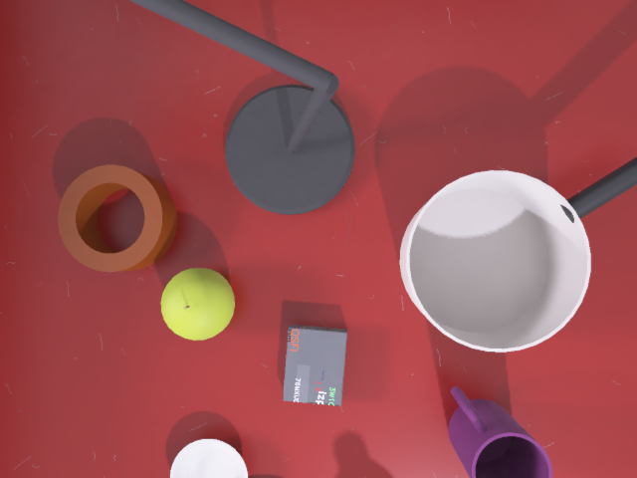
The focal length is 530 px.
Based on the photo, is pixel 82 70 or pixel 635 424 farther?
pixel 82 70

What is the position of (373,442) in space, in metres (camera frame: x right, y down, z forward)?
(0.061, 0.227, 0.595)

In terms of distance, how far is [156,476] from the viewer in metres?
0.608

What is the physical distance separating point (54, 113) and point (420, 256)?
458 millimetres

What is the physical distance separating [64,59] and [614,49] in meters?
0.630

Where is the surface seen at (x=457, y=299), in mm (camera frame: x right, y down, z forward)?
(153, 67, 590)

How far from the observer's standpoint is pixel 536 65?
59.8 cm

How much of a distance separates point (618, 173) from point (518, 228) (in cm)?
12.3

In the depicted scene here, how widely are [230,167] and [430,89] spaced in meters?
0.242

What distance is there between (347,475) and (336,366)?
12.8 cm

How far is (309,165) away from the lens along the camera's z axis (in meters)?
0.591

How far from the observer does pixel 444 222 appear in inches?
23.39

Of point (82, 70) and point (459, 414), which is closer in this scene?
point (459, 414)

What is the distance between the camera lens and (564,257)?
1.785 ft

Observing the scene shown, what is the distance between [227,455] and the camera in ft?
1.965

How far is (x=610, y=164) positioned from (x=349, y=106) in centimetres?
29.5

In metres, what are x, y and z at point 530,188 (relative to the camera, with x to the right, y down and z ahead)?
(0.209, -0.049, 0.525)

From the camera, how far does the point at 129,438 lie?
24.07 inches

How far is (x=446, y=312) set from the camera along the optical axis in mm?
591

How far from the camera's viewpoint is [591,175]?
590mm
